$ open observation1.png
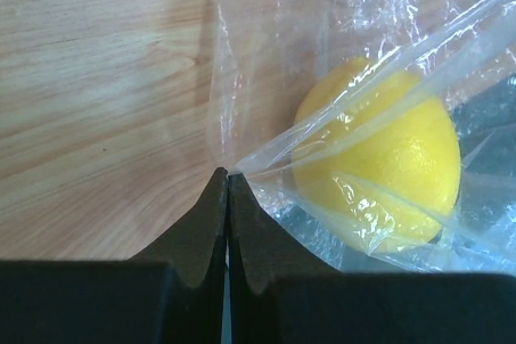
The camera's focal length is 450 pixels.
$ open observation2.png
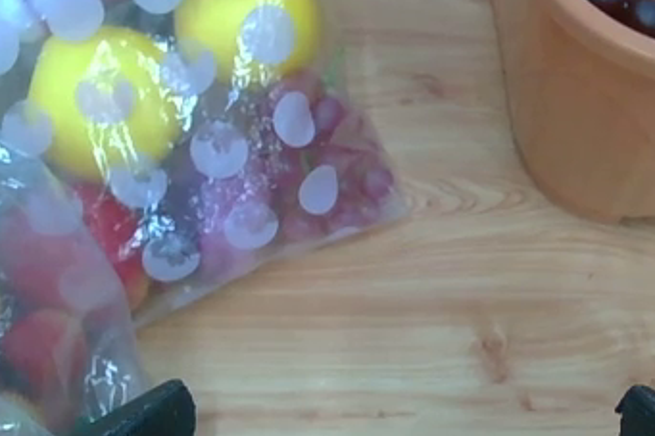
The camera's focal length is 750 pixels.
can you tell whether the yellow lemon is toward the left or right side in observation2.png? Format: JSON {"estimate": "left"}
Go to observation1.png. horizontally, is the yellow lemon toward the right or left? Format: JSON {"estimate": "right"}
